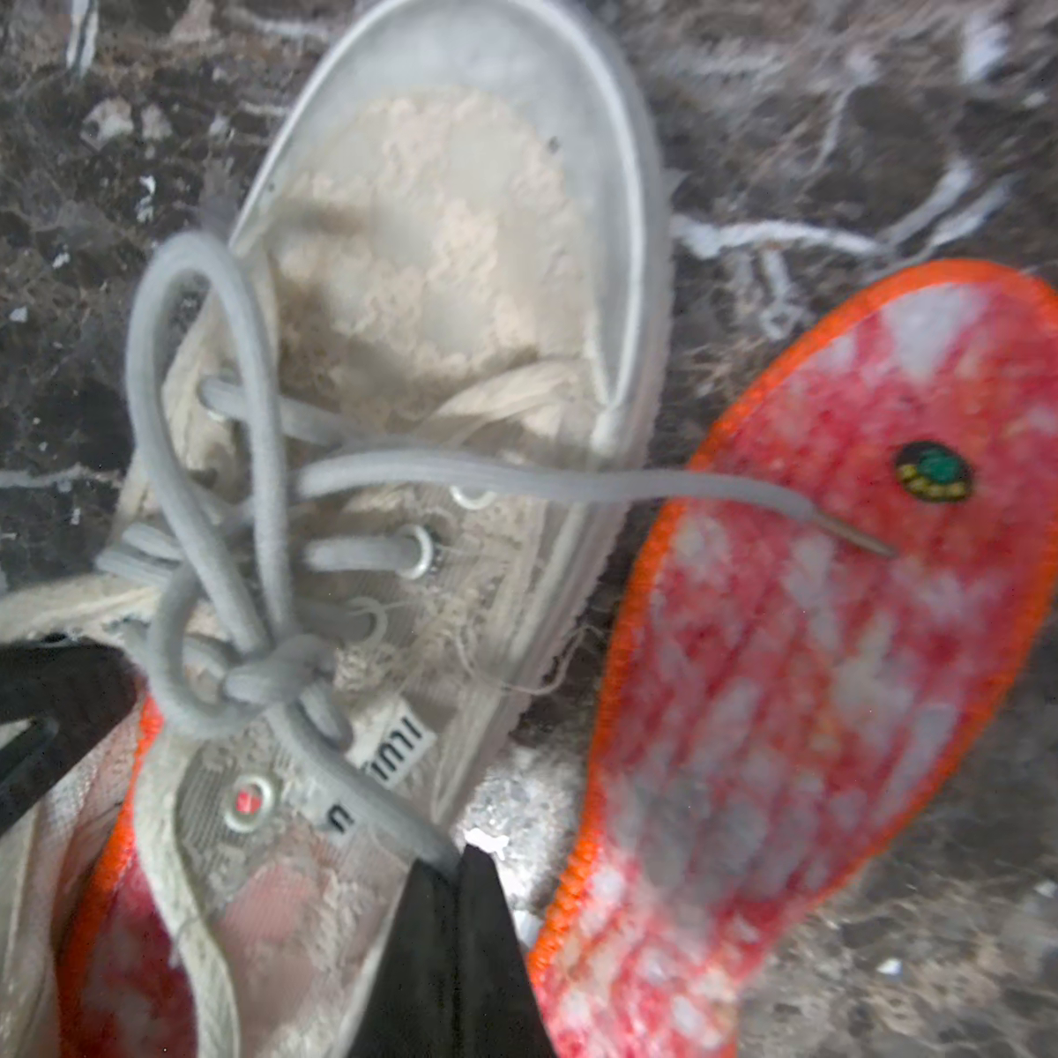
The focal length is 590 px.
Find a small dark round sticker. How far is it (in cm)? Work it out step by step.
Position in the image: (936, 475)
Endpoints: (895, 471), (971, 471)
Size in pixels = 971 - 895 = 76 px
True size: about 1.6 cm
Depth = focal length * true size / size in pixels = 590 * 1.6 / 76 = 12.4 cm
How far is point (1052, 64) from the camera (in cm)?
13.6
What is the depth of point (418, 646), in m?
0.11
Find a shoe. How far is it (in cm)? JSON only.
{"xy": [813, 670], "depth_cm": 12.7}
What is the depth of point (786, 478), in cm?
13.6
